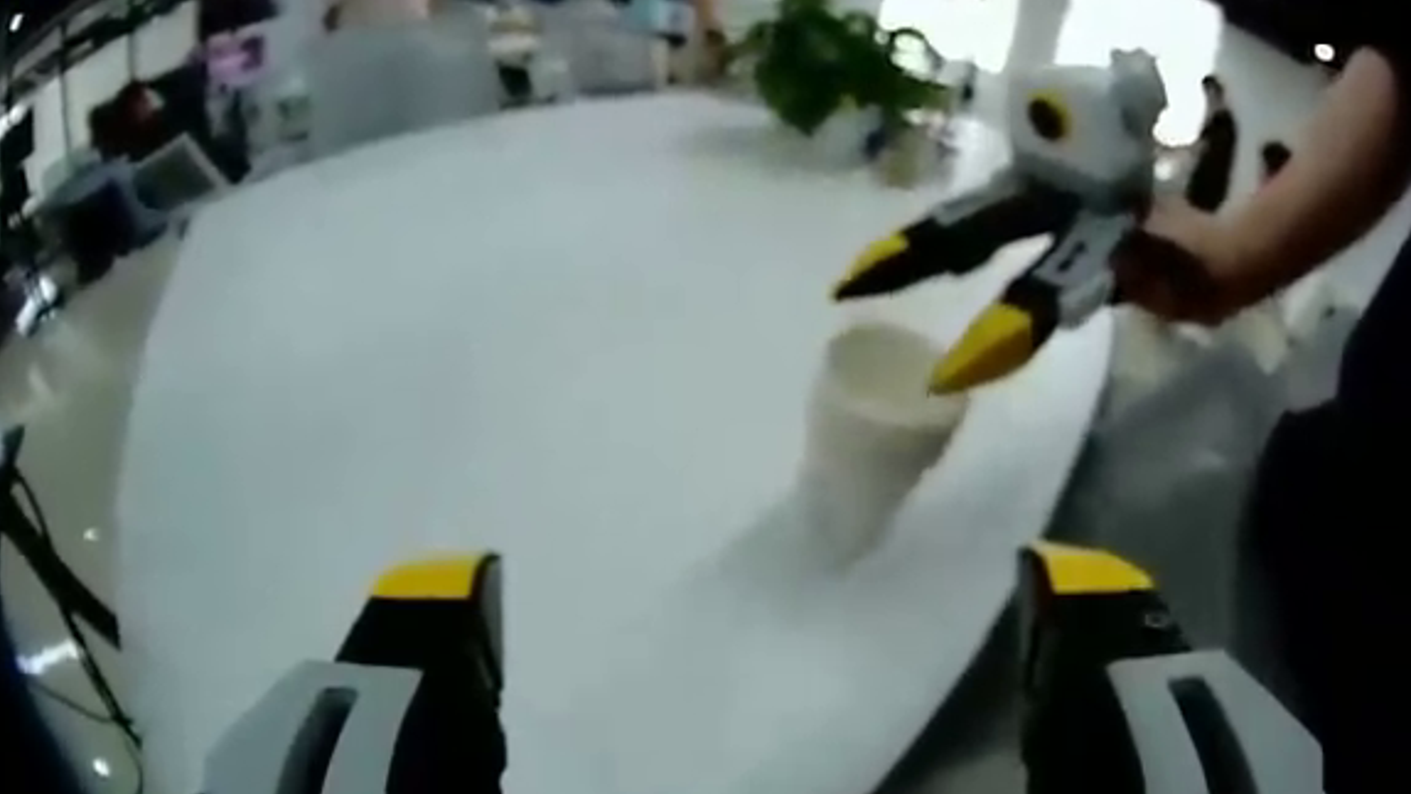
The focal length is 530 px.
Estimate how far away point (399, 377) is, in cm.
33.4
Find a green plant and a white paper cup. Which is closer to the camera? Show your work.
Green plant: pixel (817, 60), depth ≈ 73.4 cm
White paper cup: pixel (876, 424), depth ≈ 21.1 cm
Comparison: 21.1 < 73.4
Answer: white paper cup
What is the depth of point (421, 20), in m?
0.812
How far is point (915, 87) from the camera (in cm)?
75.5
